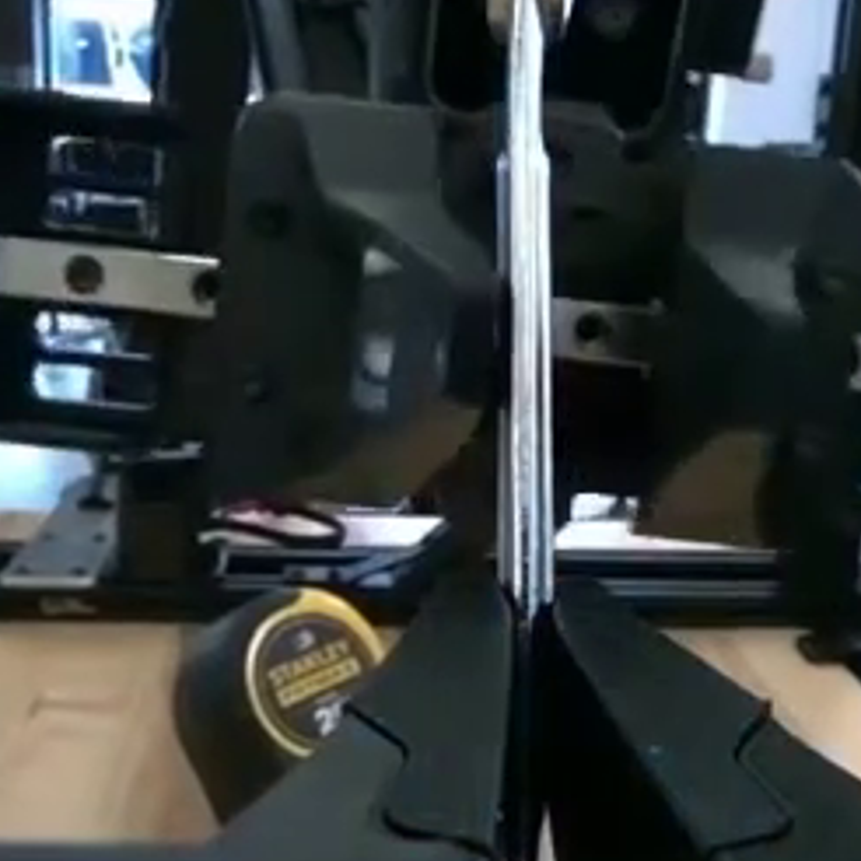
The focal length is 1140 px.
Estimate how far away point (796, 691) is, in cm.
56.3
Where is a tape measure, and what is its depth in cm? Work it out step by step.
Pixel: (274, 666)
Endpoints: (184, 747), (352, 609)
Apparent size = √((352 - 184)² + (747 - 609)²) = 217 px
Real size ≈ 8.1 cm
Depth = focal length × real size / apparent size = 1140 × 8.1 / 217 = 42.6 cm
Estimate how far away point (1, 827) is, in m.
0.42
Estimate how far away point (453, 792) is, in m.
0.07
